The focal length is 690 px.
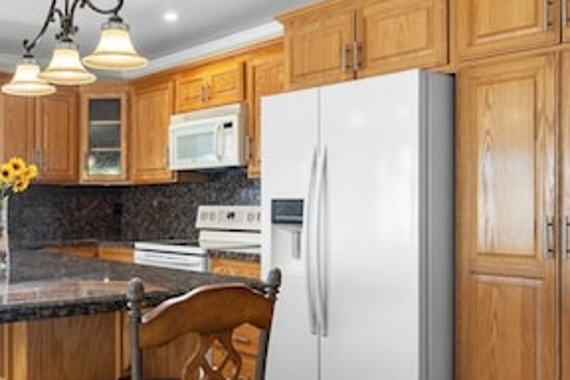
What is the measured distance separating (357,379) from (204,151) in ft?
6.86

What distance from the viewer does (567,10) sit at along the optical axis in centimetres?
276

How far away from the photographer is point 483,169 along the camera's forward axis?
9.78 ft

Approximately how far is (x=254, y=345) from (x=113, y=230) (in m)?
2.55

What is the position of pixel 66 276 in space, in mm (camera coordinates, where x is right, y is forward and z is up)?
(-729, 2217, -287)

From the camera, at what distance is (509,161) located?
2905 millimetres

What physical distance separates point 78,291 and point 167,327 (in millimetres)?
481

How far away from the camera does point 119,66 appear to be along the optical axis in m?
2.43

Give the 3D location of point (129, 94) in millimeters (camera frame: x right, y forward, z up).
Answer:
(-1245, 5415, 766)

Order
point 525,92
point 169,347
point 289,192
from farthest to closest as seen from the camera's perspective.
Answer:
point 289,192 > point 525,92 > point 169,347

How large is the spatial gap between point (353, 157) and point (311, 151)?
24 centimetres

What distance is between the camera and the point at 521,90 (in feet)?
9.43

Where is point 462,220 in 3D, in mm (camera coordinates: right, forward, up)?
(724, 3050, -132)

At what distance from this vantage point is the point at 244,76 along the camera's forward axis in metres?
4.56

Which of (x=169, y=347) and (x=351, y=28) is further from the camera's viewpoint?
(x=351, y=28)

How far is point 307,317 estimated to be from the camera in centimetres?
327

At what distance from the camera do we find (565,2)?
9.06 ft

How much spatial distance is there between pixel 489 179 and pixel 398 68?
65 cm

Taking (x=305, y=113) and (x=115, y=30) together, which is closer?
(x=115, y=30)

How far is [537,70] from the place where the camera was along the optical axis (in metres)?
2.83

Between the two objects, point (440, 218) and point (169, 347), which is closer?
point (169, 347)

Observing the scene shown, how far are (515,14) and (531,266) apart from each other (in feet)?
3.22

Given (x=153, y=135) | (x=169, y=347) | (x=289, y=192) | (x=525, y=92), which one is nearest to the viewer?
(x=169, y=347)
